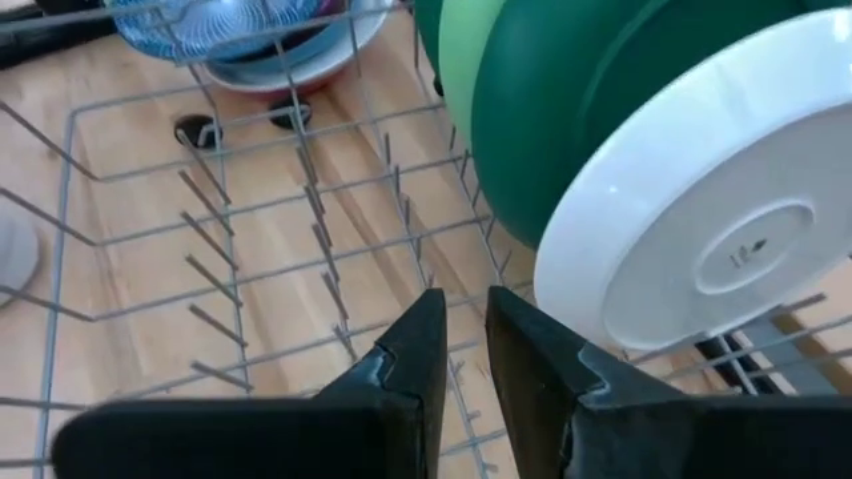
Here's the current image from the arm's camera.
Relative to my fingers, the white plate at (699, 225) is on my right.
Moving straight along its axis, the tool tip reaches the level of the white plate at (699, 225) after 9 centimeters.
